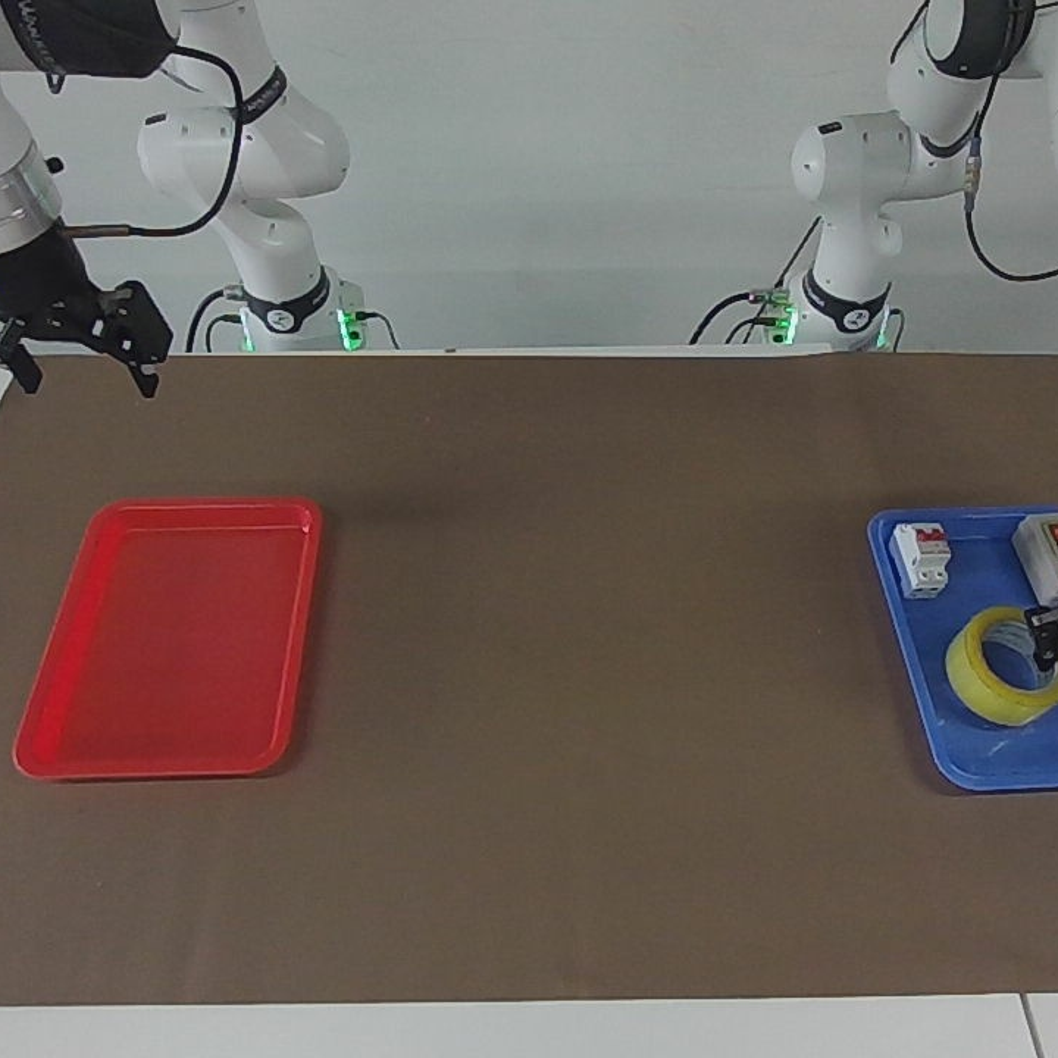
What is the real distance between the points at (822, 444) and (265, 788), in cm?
77.4
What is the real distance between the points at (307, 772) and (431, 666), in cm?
16.2
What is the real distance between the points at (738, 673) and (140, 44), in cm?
75.8
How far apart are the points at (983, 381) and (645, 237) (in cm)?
83.8
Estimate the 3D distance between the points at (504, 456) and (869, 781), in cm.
56.9
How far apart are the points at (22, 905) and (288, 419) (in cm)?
61.5
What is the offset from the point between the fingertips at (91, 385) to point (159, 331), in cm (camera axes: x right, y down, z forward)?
8.1, -3.1, -5.8
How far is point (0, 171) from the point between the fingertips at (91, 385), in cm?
21.8
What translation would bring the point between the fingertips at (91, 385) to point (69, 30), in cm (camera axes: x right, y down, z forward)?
9.4, -17.3, -20.0
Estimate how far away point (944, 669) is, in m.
0.945
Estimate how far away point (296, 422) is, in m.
1.172
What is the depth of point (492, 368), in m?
1.237
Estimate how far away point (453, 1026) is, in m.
0.771
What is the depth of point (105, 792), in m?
0.878
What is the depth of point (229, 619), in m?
0.994
